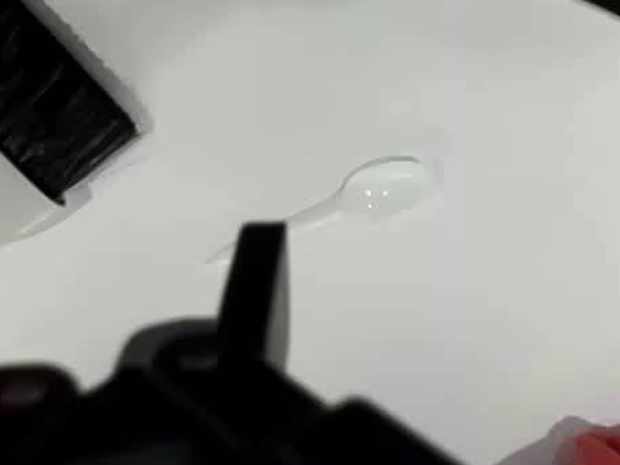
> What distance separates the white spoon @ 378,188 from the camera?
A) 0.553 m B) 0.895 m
A
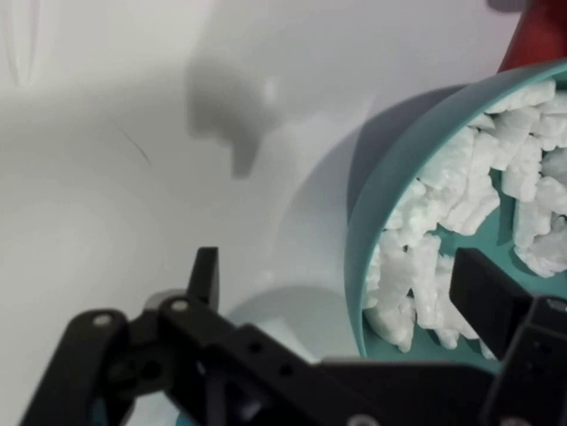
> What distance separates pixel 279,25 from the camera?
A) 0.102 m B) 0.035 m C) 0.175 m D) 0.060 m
C
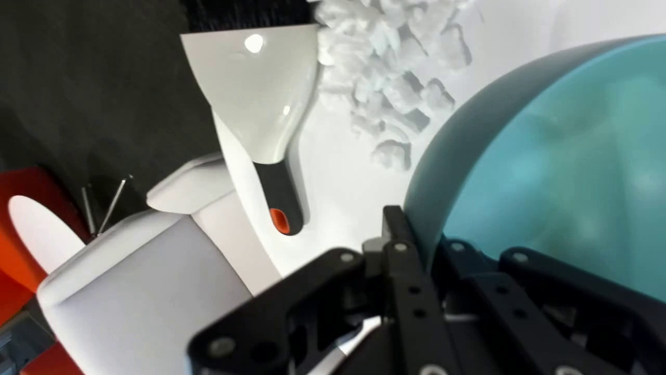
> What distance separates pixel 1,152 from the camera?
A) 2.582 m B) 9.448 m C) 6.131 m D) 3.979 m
A
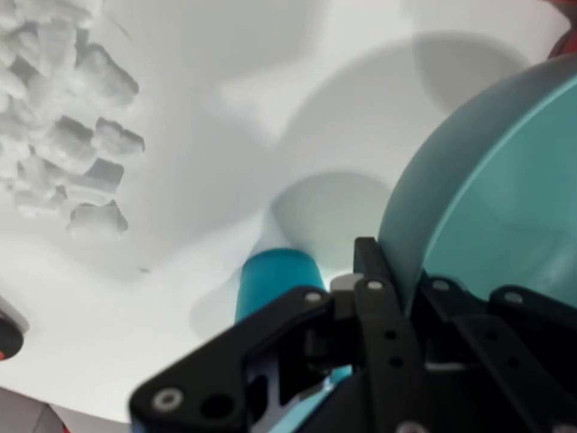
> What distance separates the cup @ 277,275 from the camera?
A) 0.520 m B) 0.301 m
B
